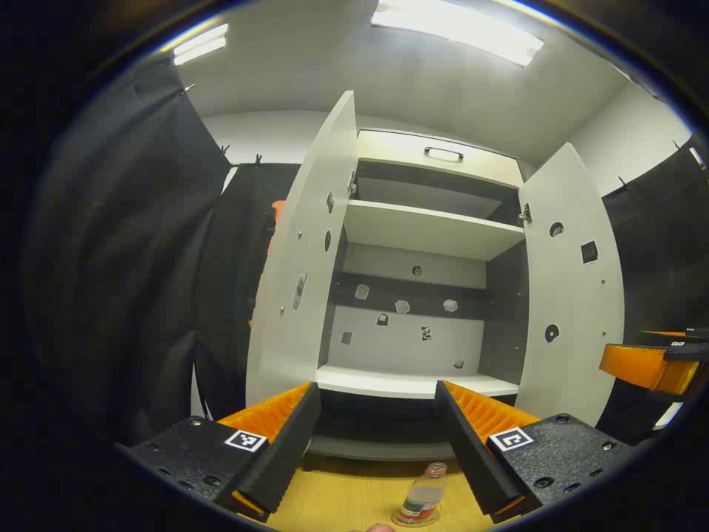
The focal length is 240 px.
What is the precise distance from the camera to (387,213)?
55.1 centimetres

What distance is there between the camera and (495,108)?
1.256 m

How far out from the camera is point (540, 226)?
413mm

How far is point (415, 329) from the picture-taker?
2.227ft

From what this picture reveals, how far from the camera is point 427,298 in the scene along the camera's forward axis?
27.73 inches

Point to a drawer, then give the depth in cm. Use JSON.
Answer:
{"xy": [442, 155], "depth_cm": 54.2}

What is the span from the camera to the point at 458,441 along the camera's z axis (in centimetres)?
7.7

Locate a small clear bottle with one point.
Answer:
(422, 496)

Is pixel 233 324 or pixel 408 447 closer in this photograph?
pixel 408 447

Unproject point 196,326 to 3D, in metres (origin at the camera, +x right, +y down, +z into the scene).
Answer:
(-0.661, 0.274, 0.788)

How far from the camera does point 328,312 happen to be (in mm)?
605

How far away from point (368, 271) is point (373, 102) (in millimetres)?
1836

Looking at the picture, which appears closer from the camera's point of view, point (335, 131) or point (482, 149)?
point (335, 131)

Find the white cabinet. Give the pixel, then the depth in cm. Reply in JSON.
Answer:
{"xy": [423, 229], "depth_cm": 59.3}

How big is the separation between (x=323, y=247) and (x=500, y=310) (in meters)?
0.536

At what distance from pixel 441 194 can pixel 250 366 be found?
0.680 meters

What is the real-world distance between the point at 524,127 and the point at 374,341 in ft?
7.339

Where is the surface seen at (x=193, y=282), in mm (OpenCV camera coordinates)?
(-664, 73, 808)

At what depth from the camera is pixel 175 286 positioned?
70.5cm

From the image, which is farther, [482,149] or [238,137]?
[238,137]
